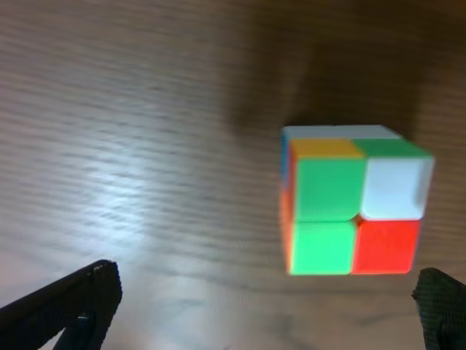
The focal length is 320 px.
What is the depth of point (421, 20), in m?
0.140
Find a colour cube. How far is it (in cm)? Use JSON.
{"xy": [357, 174], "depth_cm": 11.0}
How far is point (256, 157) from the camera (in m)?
0.160
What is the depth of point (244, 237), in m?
0.176
